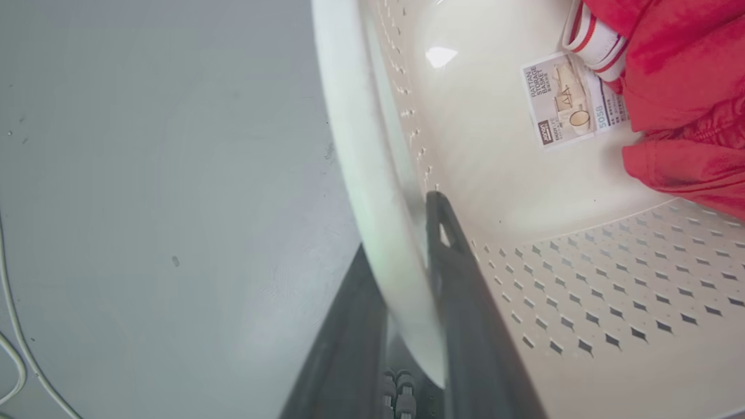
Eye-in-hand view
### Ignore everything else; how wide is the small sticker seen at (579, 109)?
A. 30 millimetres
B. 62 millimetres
B. 62 millimetres

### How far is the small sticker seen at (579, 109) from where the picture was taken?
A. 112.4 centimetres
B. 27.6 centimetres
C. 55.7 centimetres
B. 27.6 centimetres

